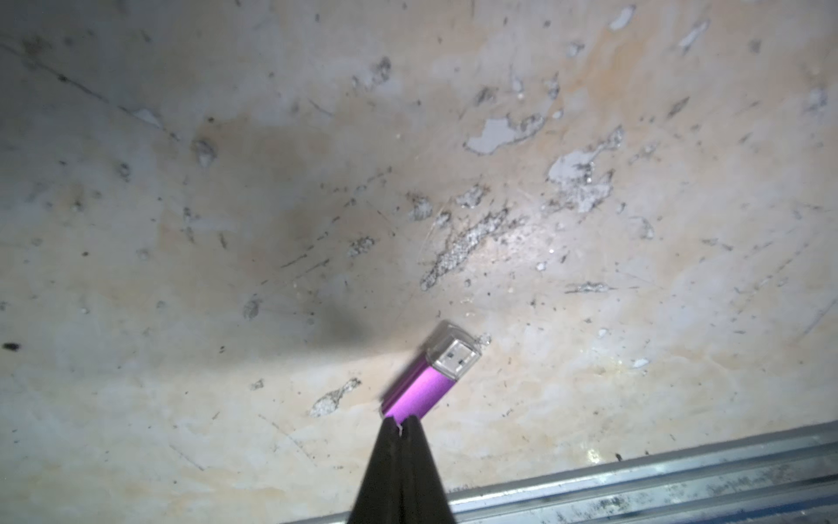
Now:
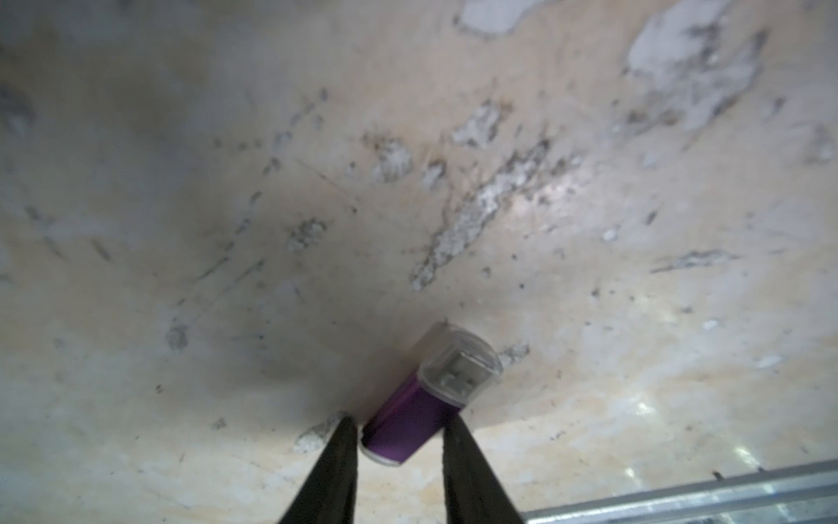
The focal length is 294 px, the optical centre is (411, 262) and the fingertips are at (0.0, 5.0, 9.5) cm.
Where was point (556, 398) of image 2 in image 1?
[507, 380]
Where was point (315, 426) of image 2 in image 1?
[332, 392]
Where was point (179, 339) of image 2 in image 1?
[252, 310]
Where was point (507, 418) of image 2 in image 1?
[473, 395]
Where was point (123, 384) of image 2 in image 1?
[195, 342]
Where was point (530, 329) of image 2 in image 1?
[492, 325]
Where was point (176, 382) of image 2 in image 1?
[237, 344]
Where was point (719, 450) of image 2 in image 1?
[618, 434]
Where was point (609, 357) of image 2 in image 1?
[542, 351]
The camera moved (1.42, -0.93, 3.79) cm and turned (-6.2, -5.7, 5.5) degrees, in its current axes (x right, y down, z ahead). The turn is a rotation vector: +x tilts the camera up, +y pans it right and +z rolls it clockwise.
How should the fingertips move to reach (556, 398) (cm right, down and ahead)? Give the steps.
In image 1: (507, 380)
Lens distortion: small
With the camera's turn undone = (507, 380) rotated by (6.2, 5.7, -5.5) degrees = (546, 337)
Disparity in y = 337 - 398 = -61 px
Pixels from centre = 337 - 262 = 75 px
Depth = (focal length * move down - pixels from centre * move ahead) / disparity = (294 * (-0.93) - 75 * 3.79) / (-61) = (-273.42 - 284.25) / (-61) = -557.67 / (-61) = 9.1 cm
Right of the camera ≈ 4.5 cm
Down from the camera ≈ 4.0 cm
From the fingertips = (right, down, depth) - fingertips = (4.5, 4.0, 9.1) - (0.0, 5.0, 9.5) = (4.5, -1.0, -0.4) cm
Between the fingers? maybe
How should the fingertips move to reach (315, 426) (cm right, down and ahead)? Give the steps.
In image 1: (332, 392)
Lens distortion: small
With the camera's turn undone = (332, 392) rotated by (6.2, 5.7, -5.5) degrees = (376, 359)
Disparity in y = 359 - 426 = -67 px
Pixels from centre = 359 - 262 = 97 px
Depth = (focal length * move down - pixels from centre * move ahead) / disparity = (294 * (-0.93) - 97 * 3.79) / (-67) = (-273.42 - 367.63) / (-67) = -641.05 / (-67) = 9.6 cm
Right of the camera ≈ -3.1 cm
Down from the camera ≈ 5.0 cm
From the fingertips = (right, down, depth) - fingertips = (-3.1, 5.0, 9.6) - (0.0, 5.0, 9.5) = (-3.1, 0.0, 0.1) cm
Between the fingers? maybe
